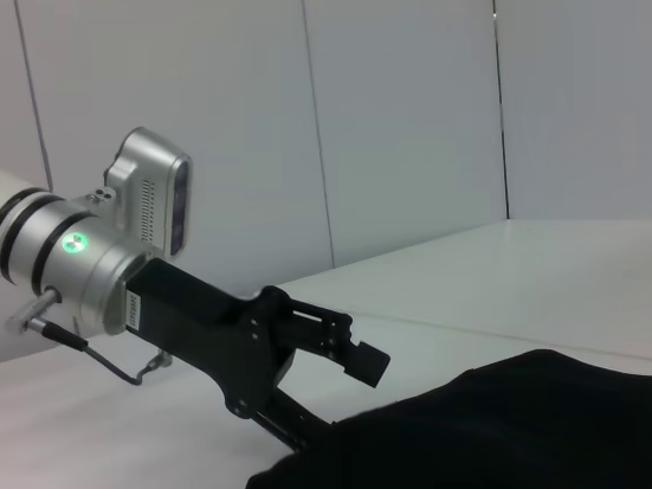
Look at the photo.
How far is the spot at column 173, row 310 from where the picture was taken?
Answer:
The spot at column 173, row 310 sits about 0.405 m away.
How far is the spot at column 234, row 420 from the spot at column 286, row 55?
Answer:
Around 0.646 m, point to point.
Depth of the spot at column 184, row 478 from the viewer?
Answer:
It's 0.436 m away.
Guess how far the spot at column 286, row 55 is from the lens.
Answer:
Close to 1.026 m.
